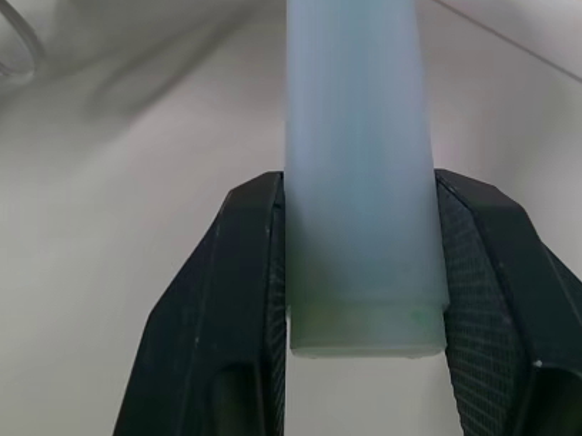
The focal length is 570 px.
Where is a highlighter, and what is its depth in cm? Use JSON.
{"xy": [354, 94], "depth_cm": 9.5}
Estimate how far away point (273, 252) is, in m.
0.071
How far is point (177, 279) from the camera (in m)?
0.067
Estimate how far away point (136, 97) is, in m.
0.234
